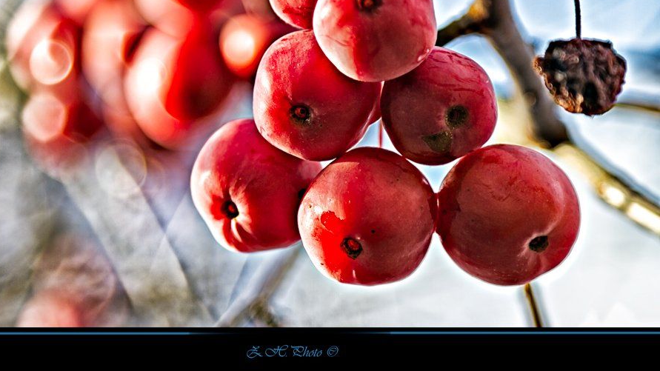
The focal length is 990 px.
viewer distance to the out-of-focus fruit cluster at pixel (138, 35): 17.2 cm
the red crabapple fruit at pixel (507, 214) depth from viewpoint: 15.4 cm
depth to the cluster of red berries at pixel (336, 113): 15.0 cm
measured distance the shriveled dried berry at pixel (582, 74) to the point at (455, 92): 1.9 cm
